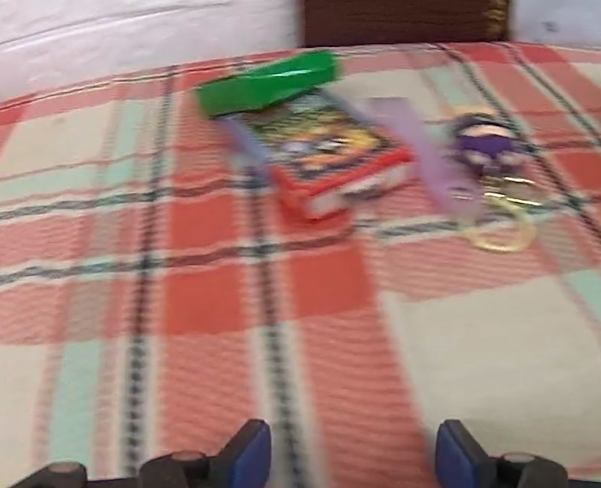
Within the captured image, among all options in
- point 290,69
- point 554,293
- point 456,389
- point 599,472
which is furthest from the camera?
point 290,69

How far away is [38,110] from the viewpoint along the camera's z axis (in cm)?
35.6

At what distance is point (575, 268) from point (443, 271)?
5.5cm

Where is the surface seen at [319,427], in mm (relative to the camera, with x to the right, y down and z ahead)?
(5, 55, 161)

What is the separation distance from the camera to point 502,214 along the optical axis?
0.23 metres

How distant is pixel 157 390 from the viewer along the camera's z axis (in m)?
0.17

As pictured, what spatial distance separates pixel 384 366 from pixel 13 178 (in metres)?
0.23

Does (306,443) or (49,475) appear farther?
(306,443)

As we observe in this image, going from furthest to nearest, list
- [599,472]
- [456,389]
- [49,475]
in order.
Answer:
1. [456,389]
2. [599,472]
3. [49,475]

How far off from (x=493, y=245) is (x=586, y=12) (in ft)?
1.06

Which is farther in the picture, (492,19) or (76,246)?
(492,19)

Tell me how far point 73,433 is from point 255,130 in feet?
0.54

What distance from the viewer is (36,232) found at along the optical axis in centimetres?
24.4

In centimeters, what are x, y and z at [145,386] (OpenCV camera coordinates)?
(-5.2, 4.6, 17.6)

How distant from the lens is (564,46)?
1.320 ft

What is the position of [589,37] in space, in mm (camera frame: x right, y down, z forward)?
(247, -189, 421)

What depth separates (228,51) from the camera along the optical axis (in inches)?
16.64

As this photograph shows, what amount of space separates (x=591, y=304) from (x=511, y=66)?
9.17 inches

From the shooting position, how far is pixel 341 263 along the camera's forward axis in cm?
21.4

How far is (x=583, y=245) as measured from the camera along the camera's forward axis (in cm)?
21.2

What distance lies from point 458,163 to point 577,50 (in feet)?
0.77

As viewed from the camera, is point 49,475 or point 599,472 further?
point 599,472

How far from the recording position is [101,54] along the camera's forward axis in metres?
0.41
